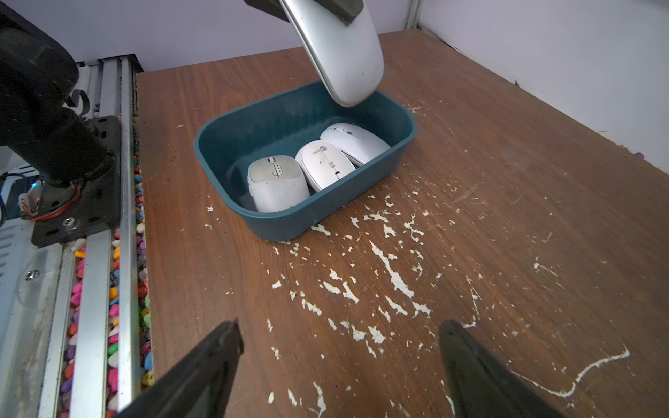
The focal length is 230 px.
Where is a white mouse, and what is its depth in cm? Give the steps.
Pixel: (277, 183)
Edge pixels: (249, 191), (303, 174)
Span in pixels = √((303 - 249)² + (191 - 174)²) = 57 px
True span ≈ 6.0 cm
Distance = focal length × true span / span in pixels = 230 × 6.0 / 57 = 24.2 cm
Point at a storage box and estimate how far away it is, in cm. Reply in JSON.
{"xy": [268, 128], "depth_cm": 31.5}
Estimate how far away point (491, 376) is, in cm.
6.5
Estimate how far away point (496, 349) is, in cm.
21.1
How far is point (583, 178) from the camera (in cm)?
35.2
